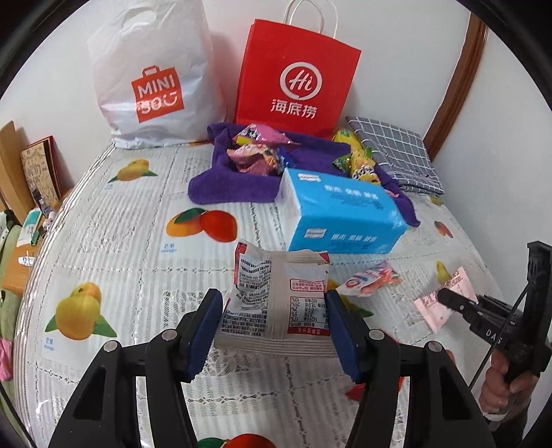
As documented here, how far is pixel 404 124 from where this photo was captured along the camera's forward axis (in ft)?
1.75

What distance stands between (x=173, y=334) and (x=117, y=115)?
1.347ft

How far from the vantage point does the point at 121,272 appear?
169 mm

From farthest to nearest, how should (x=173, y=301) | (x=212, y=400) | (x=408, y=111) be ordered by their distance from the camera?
(x=408, y=111)
(x=173, y=301)
(x=212, y=400)

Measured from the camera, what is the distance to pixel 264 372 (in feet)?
0.47

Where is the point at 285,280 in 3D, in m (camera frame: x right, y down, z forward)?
(0.008, 0.024, 0.120)

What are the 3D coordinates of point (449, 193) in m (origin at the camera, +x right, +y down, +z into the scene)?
(0.645, -0.167, 0.558)

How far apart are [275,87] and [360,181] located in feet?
0.83

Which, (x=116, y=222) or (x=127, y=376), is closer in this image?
(x=127, y=376)

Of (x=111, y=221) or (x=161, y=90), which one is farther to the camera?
(x=161, y=90)

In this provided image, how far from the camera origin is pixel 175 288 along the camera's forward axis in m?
0.18

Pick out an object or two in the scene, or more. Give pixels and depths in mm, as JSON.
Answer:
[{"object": "white plastic bag", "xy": [155, 79], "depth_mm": 241}, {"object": "red paper bag", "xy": [296, 75], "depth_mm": 319}, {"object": "purple towel", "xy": [241, 179], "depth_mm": 254}, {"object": "pink-white packet", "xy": [373, 279], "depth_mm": 188}, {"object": "blue tissue pack", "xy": [338, 210], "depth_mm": 210}]

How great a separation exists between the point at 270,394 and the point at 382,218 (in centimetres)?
21.3

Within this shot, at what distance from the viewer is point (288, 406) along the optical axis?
0.13 meters

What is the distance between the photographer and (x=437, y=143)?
1.800 ft

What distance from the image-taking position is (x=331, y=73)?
0.32 meters

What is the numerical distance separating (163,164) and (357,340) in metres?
0.36

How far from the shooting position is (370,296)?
0.21 meters
